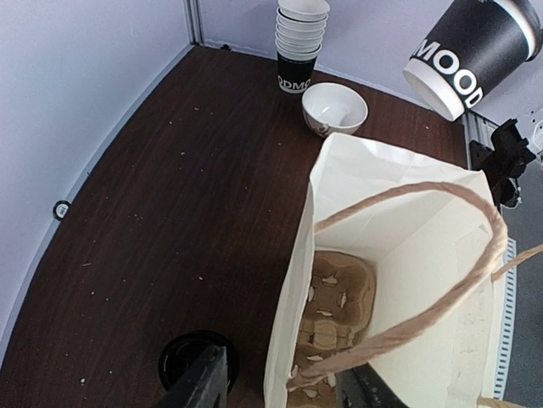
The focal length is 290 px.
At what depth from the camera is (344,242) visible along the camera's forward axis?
0.334 metres

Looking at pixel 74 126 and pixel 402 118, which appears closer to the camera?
pixel 74 126

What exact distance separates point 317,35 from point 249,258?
39.4 centimetres

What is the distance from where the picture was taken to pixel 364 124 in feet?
1.758

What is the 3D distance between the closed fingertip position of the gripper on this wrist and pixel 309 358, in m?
0.279

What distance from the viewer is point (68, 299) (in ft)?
1.159

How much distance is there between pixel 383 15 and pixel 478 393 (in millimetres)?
646

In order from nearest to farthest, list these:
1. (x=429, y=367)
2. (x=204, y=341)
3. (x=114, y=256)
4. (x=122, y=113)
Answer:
(x=429, y=367)
(x=204, y=341)
(x=114, y=256)
(x=122, y=113)

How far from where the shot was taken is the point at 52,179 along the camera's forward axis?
0.396m

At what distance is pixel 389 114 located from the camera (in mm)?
556

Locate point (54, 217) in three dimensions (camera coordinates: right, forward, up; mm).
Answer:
(-417, 418, -8)

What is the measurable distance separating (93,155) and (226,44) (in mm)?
449

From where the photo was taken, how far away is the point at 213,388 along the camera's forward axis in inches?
3.12

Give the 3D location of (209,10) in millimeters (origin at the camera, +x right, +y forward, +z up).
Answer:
(-177, 584, 510)

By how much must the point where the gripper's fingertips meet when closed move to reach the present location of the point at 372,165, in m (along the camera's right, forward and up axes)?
(0.061, 0.087, 0.084)

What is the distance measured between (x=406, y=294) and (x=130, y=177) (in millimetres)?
459

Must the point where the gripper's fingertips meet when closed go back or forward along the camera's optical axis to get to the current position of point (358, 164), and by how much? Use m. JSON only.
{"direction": "forward", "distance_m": 0.090}

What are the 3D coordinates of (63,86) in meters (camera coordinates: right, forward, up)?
(-0.360, 0.350, 0.210)

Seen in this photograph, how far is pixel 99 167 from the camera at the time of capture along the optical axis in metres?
0.459

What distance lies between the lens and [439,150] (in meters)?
0.523

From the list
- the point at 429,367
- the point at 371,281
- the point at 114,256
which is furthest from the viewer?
the point at 114,256

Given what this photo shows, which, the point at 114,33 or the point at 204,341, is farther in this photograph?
the point at 114,33

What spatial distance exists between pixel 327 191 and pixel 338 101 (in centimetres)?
35.5

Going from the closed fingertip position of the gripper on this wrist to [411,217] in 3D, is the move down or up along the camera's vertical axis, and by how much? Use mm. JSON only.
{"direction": "up", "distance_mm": 49}

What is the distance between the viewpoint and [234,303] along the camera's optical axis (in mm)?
377

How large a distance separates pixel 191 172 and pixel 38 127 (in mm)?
281

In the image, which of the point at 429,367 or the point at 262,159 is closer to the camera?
the point at 429,367
